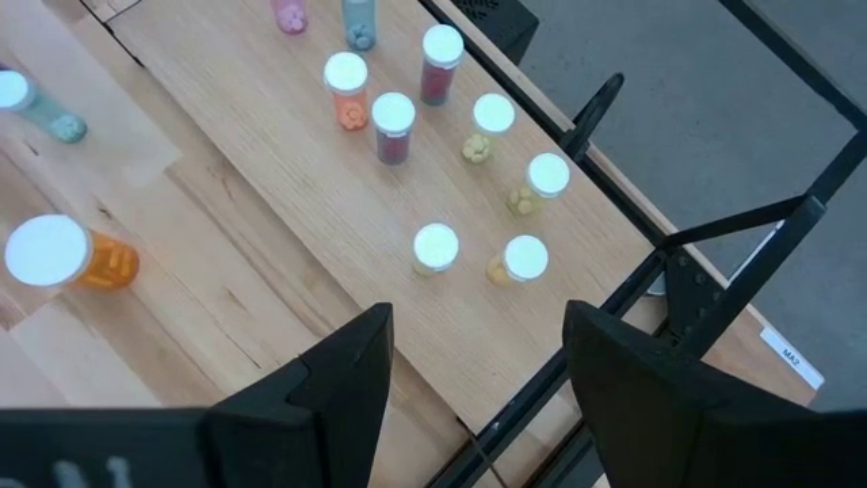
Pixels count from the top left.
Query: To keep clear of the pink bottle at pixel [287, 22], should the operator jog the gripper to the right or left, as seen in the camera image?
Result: right
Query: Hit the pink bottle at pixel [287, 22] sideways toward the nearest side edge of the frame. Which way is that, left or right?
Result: left
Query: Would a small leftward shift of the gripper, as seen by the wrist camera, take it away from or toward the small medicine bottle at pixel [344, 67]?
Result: toward
